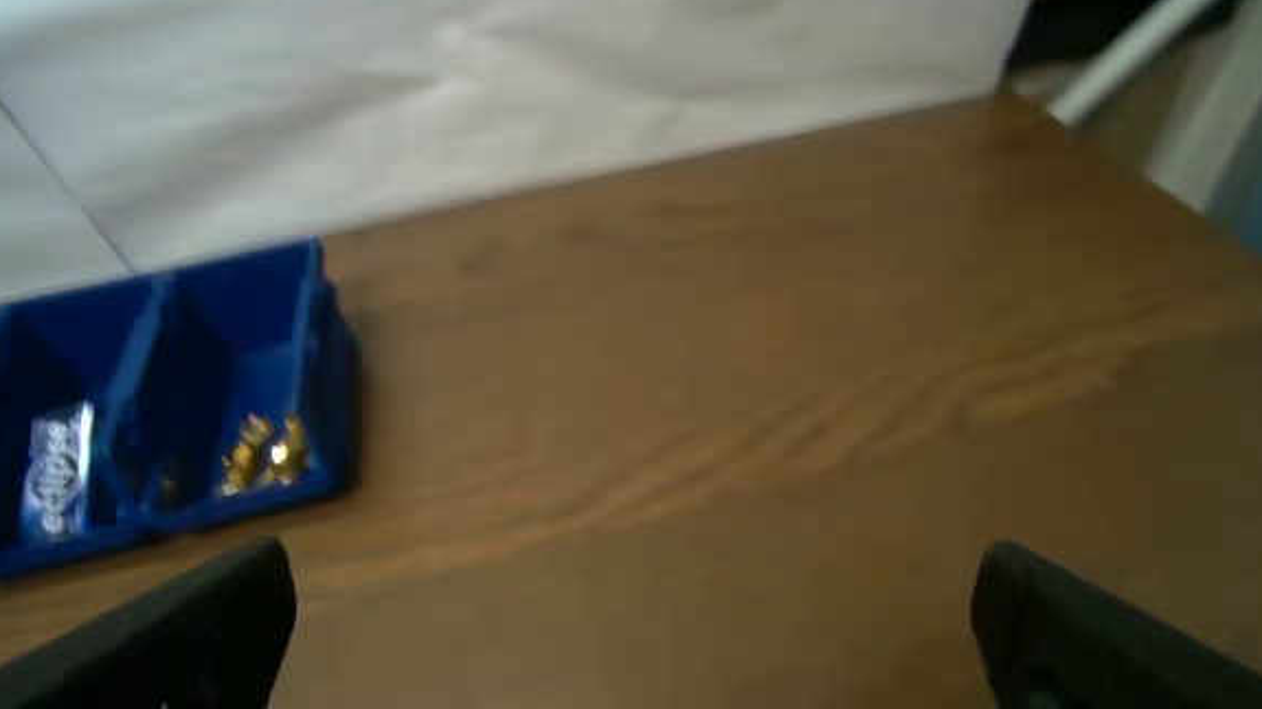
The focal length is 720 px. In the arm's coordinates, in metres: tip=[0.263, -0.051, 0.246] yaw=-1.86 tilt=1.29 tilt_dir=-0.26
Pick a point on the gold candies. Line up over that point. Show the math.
Gold candies: at (266, 453)
Spot straight below the gripper: below the image
Gap right in the image ≈ -0.258 m
Gap up in the image ≈ 0.201 m
Image right, in the arm's axes = (cos(yaw), sin(yaw)) = (cos(-1.86), sin(-1.86)) = (-0.285, -0.958)
Image up, in the arm's axes = (-sin(yaw), cos(yaw)) = (0.958, -0.285)
Move = gap right × image right + gap up × image up = -0.258 × (-0.285, -0.958) + 0.201 × (0.958, -0.285) = (0.266, 0.190) m
New position = tip + move = (0.263, -0.051) + (0.266, 0.190) = (0.529, 0.139) m
Length of the move = √(0.266² + 0.190²) = 0.327 m
Lined up to begin with (within 0.02 m)? 0.327 ≥ 0.02, so no
